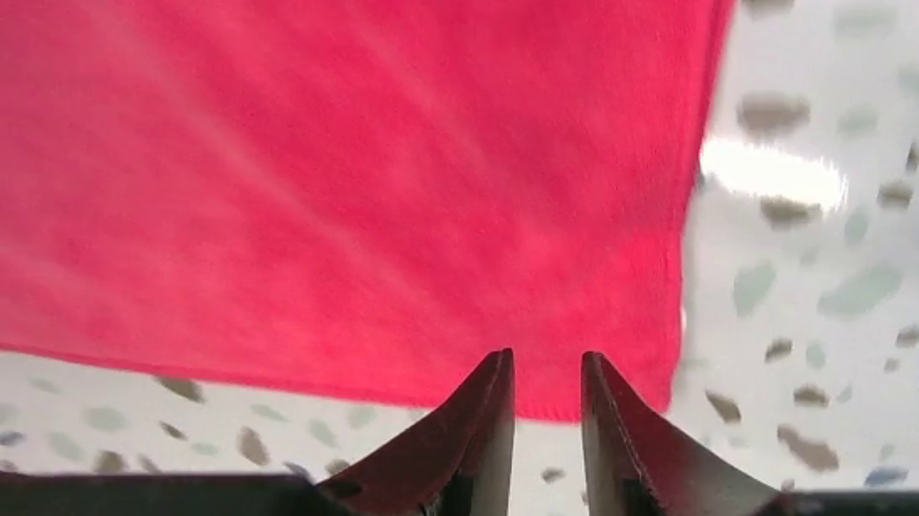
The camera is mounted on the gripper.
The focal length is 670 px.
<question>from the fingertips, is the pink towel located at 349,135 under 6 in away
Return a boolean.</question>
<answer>True</answer>
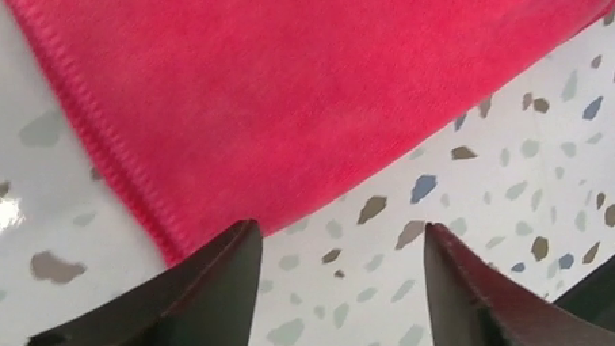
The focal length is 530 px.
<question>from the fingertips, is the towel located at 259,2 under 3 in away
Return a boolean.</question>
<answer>False</answer>
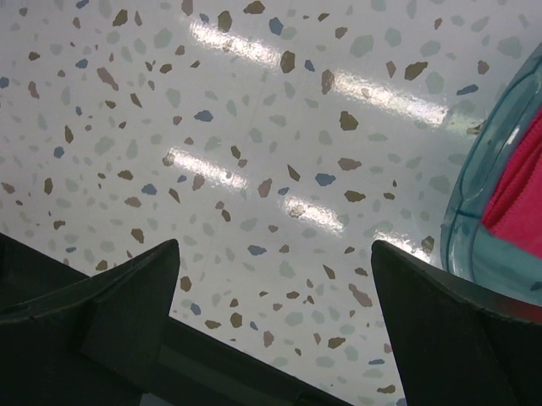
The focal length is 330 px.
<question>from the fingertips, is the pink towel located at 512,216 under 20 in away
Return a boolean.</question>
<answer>True</answer>
